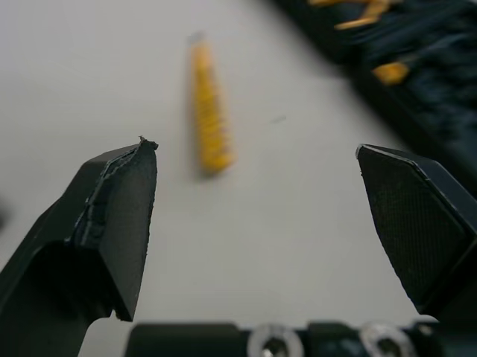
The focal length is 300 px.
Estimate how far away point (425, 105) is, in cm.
23.8
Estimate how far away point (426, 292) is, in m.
0.064
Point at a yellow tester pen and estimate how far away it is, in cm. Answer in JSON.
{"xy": [216, 156], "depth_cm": 18.9}
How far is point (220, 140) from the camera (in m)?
0.196
